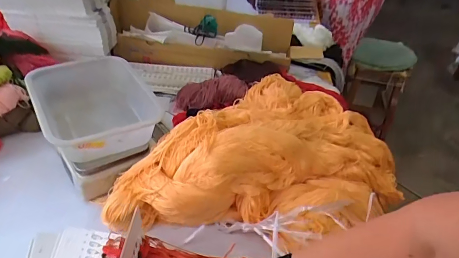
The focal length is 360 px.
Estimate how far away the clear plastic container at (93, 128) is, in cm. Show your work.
Opposite edges: (30, 71), (105, 193)
Real size ~ 29.1 cm
Apparent size = sqrt((105 - 30)**2 + (193 - 71)**2) = 143 px
Distance from the camera = focal length * real size / apparent size = 360 * 29.1 / 143 = 73.3 cm
